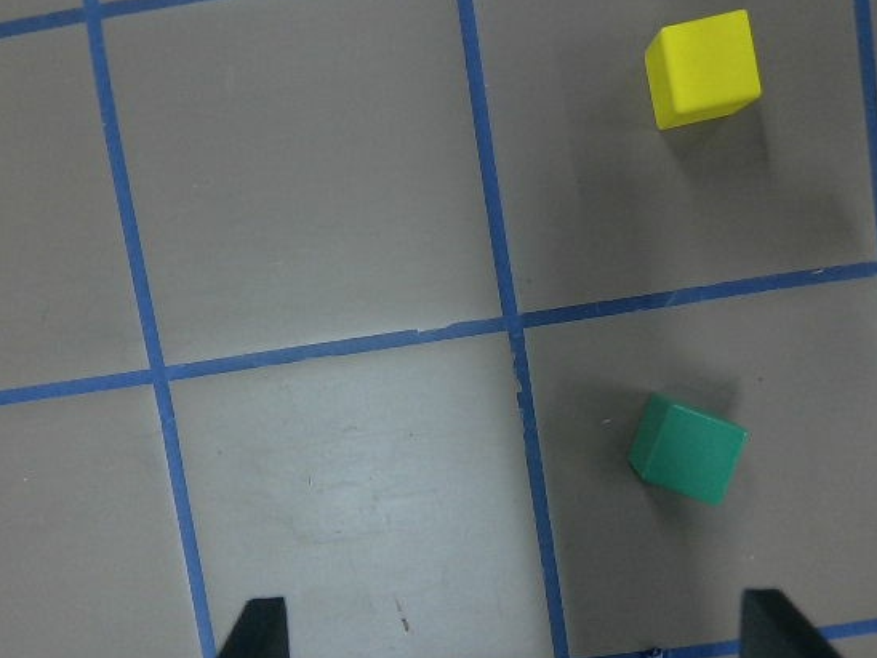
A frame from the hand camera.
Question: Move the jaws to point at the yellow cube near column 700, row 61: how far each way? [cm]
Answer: Right: 12.9cm and up: 18.9cm

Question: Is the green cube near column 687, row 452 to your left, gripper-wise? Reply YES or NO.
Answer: NO

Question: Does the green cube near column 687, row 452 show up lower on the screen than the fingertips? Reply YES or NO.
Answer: NO

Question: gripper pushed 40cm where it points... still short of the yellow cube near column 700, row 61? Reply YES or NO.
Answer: NO

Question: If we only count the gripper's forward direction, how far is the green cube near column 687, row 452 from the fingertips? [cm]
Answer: About 28.1cm

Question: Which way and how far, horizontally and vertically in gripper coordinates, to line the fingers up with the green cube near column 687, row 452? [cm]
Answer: Right: 12.9cm and down: 3.8cm

